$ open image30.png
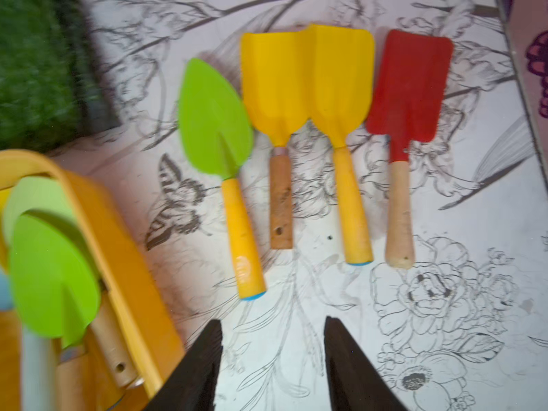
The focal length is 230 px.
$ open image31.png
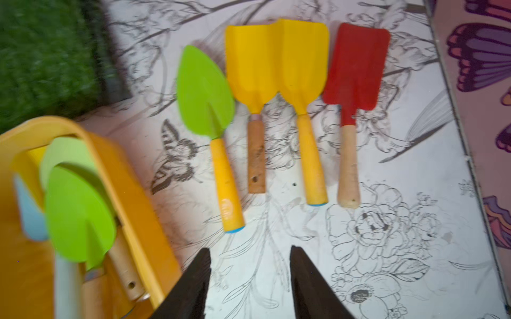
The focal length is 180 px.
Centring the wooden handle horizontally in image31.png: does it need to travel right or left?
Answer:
left
